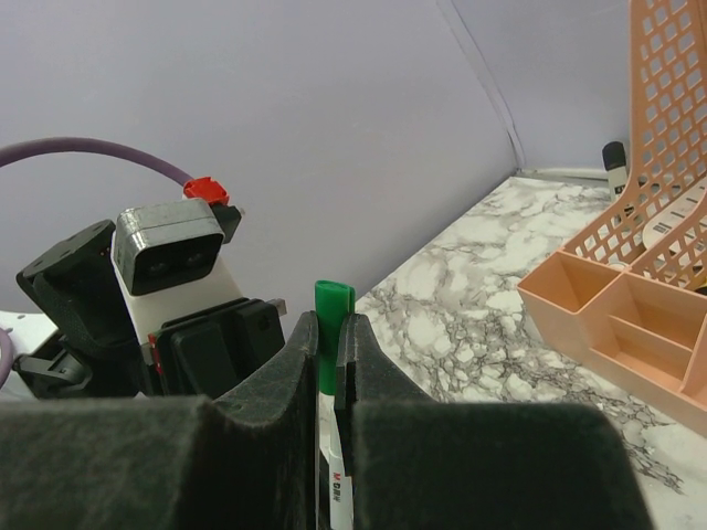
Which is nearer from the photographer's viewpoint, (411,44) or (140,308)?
(140,308)

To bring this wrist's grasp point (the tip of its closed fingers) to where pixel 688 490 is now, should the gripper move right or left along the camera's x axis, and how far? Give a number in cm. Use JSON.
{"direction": "right", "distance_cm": 25.1}

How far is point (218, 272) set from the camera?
0.233 metres

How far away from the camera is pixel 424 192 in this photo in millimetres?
825

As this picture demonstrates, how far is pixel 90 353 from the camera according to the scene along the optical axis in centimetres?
26.4

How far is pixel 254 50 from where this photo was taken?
663mm

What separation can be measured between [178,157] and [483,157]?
554 mm

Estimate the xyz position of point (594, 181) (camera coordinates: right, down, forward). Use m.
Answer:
(0.379, -0.135, 0.684)

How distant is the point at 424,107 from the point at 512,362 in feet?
1.610

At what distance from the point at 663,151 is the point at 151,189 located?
0.673 m

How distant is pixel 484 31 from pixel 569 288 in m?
0.483

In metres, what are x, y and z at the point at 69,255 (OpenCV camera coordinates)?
(-0.159, -0.006, 0.240)

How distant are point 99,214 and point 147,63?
230 millimetres

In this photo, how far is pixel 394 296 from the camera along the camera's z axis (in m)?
0.744

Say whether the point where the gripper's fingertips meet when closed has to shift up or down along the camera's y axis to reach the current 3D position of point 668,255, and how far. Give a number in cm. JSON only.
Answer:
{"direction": "up", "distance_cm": 2.9}

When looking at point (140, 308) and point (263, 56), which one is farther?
point (263, 56)

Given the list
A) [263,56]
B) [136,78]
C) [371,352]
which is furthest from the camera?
[263,56]

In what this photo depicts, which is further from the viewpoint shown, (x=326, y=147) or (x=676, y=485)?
(x=326, y=147)

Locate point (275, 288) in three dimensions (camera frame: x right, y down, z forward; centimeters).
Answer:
(-14.3, 3.9, 77.7)

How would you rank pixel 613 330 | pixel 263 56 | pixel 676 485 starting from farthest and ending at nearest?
pixel 263 56 > pixel 613 330 > pixel 676 485

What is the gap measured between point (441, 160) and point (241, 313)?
67.5 cm

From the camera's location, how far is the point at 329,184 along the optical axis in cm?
76.0

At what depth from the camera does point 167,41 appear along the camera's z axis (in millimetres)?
619

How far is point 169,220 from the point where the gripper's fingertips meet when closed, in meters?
0.096

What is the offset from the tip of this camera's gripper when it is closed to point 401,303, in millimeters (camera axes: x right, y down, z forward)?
(82, 41, 568)

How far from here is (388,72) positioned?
741 millimetres

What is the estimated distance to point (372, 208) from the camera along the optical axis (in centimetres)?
79.9
